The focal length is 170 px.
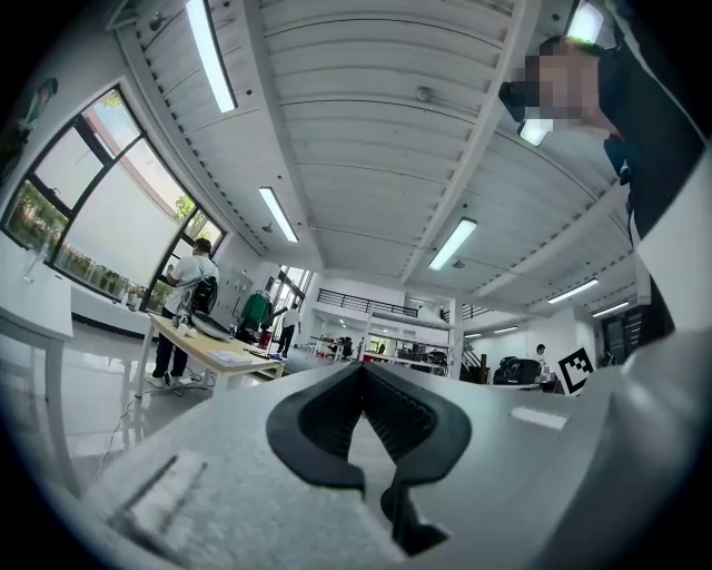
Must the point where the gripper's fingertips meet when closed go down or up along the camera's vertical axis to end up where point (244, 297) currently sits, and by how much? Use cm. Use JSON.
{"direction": "down", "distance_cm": 38.7}

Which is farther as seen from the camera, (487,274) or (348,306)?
(348,306)

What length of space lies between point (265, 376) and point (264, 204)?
3.154 metres

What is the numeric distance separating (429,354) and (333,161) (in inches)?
142.46

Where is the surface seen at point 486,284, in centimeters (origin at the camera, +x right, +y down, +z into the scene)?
(287.9, 14.7, 322.6)

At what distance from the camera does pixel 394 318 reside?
3.369 metres

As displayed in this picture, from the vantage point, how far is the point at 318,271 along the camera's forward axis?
13.303 ft

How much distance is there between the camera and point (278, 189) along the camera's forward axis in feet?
7.303

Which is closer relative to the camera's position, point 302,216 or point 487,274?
point 302,216

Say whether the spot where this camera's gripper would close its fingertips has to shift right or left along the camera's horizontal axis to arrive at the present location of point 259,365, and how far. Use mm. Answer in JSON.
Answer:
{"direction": "left", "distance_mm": 746}

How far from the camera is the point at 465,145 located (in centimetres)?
116.3

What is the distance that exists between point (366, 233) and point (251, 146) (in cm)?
210.6

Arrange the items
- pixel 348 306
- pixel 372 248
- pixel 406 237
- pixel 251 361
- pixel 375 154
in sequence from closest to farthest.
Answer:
1. pixel 251 361
2. pixel 375 154
3. pixel 406 237
4. pixel 372 248
5. pixel 348 306

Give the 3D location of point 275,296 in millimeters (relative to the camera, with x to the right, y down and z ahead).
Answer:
(-2487, 563, 4714)

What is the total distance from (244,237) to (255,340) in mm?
2732

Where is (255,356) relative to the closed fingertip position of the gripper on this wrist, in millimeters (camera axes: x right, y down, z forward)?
(-878, 615, 1103)

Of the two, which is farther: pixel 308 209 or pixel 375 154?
pixel 308 209

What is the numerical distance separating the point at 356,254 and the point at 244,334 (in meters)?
3.403

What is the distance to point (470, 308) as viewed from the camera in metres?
5.452

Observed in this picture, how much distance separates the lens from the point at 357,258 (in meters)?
3.633

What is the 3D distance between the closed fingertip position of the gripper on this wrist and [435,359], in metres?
3.508

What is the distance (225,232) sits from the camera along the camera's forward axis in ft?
10.113

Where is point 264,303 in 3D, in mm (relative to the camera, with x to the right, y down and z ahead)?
(-2527, 685, 4138)

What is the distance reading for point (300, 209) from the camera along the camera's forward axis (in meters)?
2.296

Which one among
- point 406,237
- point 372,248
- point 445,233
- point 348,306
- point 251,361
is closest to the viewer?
point 251,361

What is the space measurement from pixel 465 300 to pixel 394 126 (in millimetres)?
3917

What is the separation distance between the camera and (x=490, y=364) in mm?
4713
